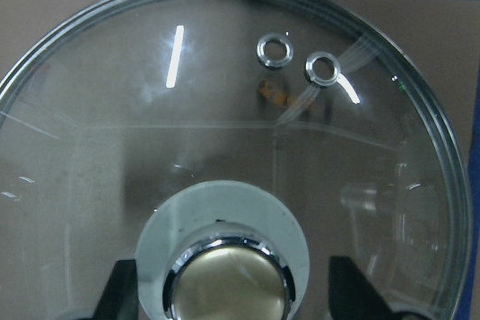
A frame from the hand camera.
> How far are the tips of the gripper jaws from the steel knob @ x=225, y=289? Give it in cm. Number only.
2.4
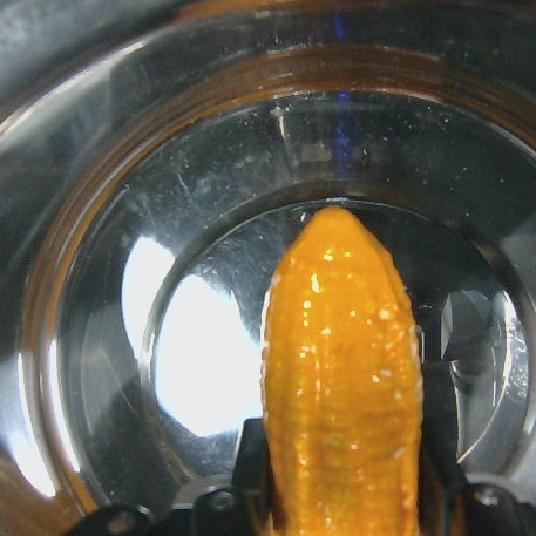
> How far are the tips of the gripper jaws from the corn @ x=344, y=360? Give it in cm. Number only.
4.5
